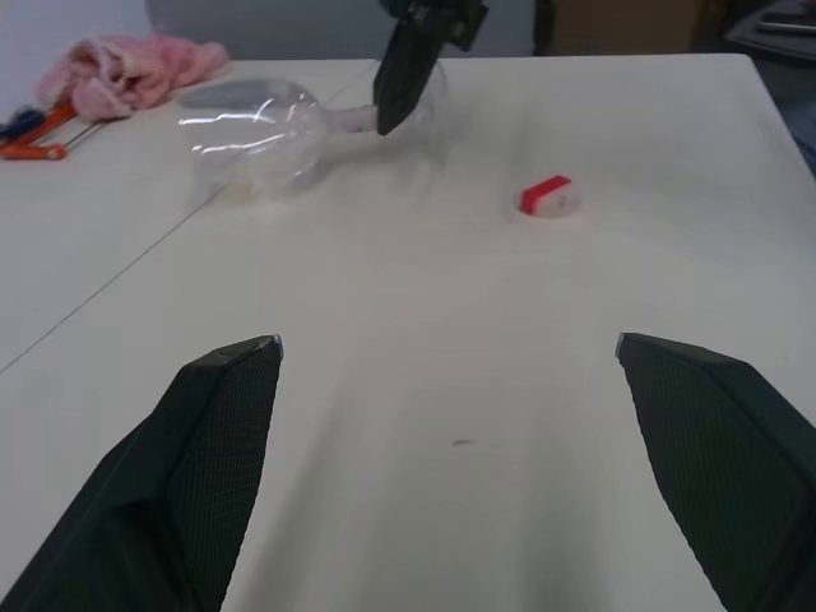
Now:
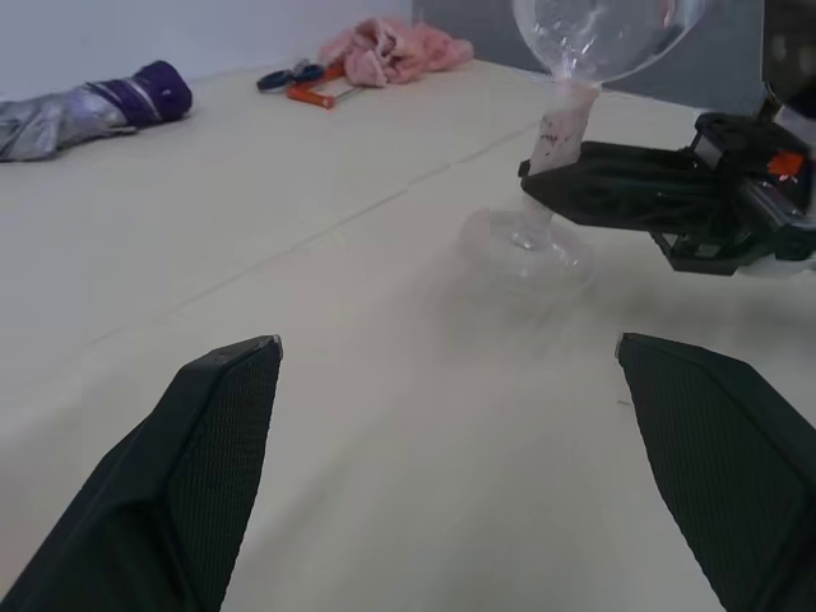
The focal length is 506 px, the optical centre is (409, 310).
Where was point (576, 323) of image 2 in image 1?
[386, 343]
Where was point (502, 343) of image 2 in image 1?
[302, 404]
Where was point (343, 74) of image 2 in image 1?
[74, 113]
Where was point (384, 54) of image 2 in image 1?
[114, 78]
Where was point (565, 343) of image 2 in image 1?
[377, 375]
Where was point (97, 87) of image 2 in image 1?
out of view
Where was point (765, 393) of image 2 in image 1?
on the gripper
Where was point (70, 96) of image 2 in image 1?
out of view
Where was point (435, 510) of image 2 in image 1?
out of view
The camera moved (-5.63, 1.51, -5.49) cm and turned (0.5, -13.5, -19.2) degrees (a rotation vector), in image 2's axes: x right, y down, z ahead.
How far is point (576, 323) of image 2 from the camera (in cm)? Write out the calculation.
In image 1: (386, 343)
Lens distortion: small
Corrected for the turn = (386, 343) rotated by (-0.5, 13.5, 19.2) degrees = (494, 358)
Parallax in x = 494 - 576 = -82 px
Pixels from centre = 494 - 409 = 85 px
Depth = (focal length * move right - pixels from centre * move ahead) / parallax = (506 * (-5.63) - 85 * (-5.49)) / (-82) = (-2848.78 - (-466.65)) / (-82) = -2382.13 / (-82) = 29.1 cm
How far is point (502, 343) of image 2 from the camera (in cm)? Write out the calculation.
In image 1: (302, 404)
Lens distortion: small
Corrected for the turn = (302, 404) rotated by (-0.5, 13.5, 19.2) degrees = (396, 386)
Parallax in x = 396 - 502 = -106 px
Pixels from centre = 396 - 409 = -13 px
Depth = (focal length * move right - pixels from centre * move ahead) / parallax = (506 * (-5.63) - (-13) * (-5.49)) / (-106) = (-2848.78 - 71.37) / (-106) = -2920.15 / (-106) = 27.5 cm
